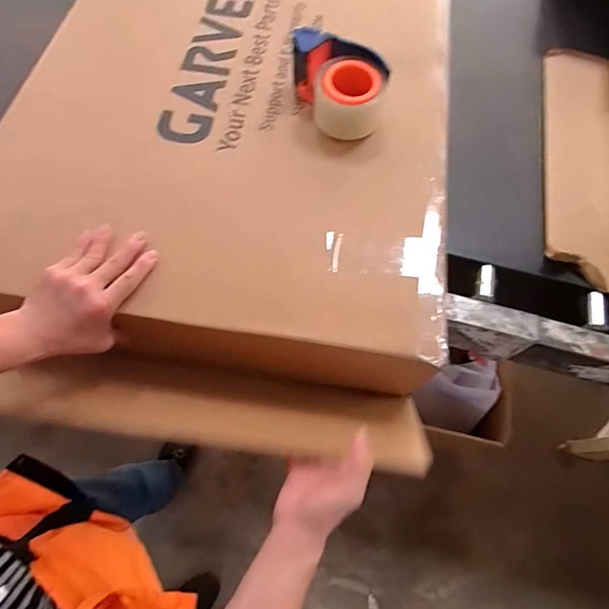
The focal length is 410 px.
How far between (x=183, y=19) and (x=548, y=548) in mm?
1690

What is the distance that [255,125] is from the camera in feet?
1.833

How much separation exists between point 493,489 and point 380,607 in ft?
1.677

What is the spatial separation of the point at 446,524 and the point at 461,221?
1.059 m

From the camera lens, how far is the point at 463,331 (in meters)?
0.674

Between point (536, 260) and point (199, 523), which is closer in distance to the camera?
point (536, 260)

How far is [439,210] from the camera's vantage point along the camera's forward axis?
52.5 centimetres

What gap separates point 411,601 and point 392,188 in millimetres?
1223

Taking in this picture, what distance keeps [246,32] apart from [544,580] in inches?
63.57

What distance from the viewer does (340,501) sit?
392 mm

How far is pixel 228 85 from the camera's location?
0.585 meters

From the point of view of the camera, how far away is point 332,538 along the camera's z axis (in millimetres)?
1261

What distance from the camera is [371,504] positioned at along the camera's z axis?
4.202 ft

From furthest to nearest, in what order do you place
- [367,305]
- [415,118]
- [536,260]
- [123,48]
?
[536,260] > [123,48] > [415,118] > [367,305]

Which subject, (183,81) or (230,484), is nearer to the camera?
(183,81)

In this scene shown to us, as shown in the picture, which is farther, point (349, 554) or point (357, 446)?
point (349, 554)

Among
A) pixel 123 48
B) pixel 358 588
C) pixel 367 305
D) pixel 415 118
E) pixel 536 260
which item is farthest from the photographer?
pixel 358 588

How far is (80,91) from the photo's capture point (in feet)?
1.935

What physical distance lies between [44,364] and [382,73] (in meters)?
0.576

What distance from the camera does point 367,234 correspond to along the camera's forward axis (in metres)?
0.498

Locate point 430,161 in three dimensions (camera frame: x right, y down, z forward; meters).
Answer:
(0.167, -0.190, 0.537)

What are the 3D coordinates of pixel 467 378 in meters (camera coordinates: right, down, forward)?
(0.479, 0.216, 1.201)

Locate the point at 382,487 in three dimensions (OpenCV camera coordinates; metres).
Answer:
(0.248, 0.579, 1.299)
